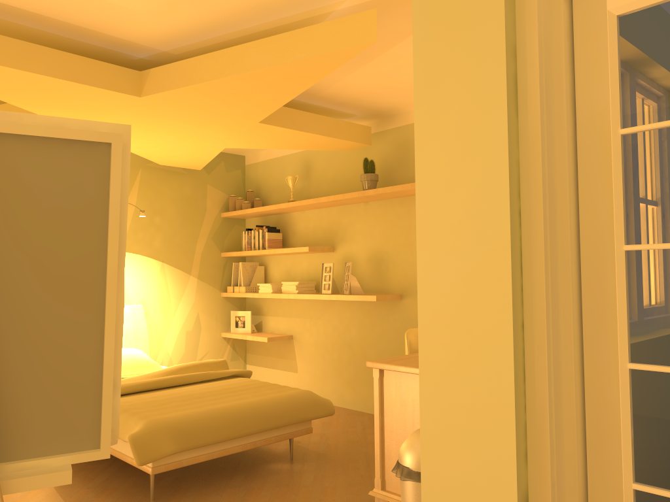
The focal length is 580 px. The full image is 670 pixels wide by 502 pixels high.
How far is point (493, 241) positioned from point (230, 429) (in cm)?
196

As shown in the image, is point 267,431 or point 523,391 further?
point 267,431

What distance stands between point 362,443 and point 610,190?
2.74 m

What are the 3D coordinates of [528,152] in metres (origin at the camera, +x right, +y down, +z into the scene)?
(0.57, -0.29, 1.70)

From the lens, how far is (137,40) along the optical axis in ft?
10.2

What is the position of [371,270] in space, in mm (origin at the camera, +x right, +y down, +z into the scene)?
(298, 164, 4761)

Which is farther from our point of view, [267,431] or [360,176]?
[360,176]

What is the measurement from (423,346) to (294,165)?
12.6ft

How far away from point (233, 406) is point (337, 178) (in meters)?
2.49

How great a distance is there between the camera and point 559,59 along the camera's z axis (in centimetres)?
173

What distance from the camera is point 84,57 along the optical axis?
10.1 ft

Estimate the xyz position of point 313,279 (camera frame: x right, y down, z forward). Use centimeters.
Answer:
(-19, 26, 527)

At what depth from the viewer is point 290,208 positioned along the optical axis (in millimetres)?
5159

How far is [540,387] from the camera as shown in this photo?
1658 mm

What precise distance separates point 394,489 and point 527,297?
1392 mm

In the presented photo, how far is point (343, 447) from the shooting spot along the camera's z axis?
3807 millimetres

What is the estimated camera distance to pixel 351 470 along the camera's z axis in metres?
3.36

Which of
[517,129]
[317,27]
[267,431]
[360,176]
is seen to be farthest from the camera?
[360,176]

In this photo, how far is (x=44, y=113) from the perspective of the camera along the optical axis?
3.59m

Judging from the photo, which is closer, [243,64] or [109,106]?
[243,64]

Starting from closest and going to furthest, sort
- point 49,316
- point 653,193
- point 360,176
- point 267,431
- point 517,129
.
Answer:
point 49,316 < point 653,193 < point 517,129 < point 267,431 < point 360,176

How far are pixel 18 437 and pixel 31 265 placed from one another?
36 cm

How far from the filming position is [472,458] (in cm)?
175
